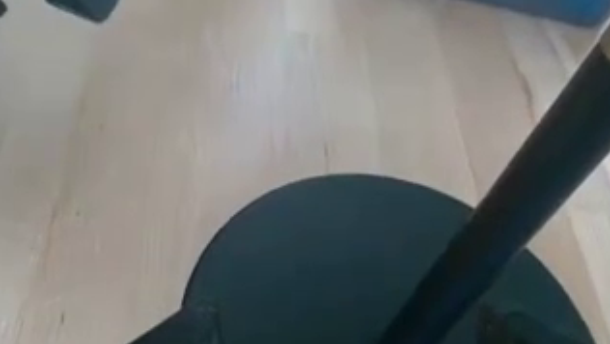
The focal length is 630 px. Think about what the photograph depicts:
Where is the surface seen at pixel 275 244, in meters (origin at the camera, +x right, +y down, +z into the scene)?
(-0.011, 0.026, 0.224)

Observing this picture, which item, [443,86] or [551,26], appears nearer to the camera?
[443,86]

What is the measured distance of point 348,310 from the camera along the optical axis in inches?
8.35

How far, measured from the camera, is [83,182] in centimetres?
25.8

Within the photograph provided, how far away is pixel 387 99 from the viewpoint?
34.2 centimetres

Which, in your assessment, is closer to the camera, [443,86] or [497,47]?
[443,86]

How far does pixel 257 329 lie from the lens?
20.0 cm

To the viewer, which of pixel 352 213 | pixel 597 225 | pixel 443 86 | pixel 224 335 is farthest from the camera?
pixel 443 86

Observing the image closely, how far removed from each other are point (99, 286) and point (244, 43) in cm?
16.8

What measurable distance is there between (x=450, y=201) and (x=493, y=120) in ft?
0.352

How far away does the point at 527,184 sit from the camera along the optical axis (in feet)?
0.465

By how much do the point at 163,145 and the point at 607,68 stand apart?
201mm

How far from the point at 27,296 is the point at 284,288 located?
0.092 metres

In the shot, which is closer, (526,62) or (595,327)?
(595,327)

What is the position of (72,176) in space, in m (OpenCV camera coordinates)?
(-0.096, 0.002, 0.258)

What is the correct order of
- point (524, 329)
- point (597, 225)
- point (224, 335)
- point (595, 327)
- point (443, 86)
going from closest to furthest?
point (524, 329)
point (224, 335)
point (595, 327)
point (597, 225)
point (443, 86)

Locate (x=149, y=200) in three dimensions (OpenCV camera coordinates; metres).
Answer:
(-0.064, 0.012, 0.260)

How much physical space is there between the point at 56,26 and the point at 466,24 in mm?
246

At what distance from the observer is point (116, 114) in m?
0.288

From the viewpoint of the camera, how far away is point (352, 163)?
11.87 inches

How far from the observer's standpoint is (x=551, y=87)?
0.384m

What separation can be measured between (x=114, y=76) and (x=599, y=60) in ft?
0.775

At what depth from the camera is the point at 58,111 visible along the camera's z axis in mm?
282
